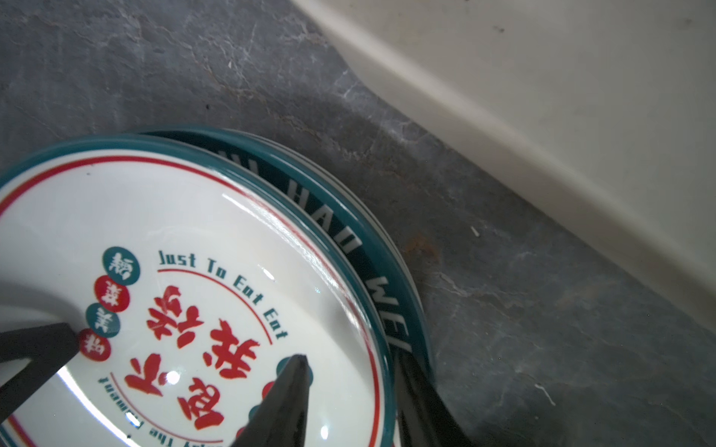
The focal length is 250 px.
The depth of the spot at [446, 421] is 0.063 meters.
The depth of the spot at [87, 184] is 0.098 meters.
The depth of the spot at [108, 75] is 0.125 meters.
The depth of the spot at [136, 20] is 0.117 meters.
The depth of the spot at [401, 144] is 0.116 meters.
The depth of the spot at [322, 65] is 0.112 meters.
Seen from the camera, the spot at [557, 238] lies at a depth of 0.117 meters.
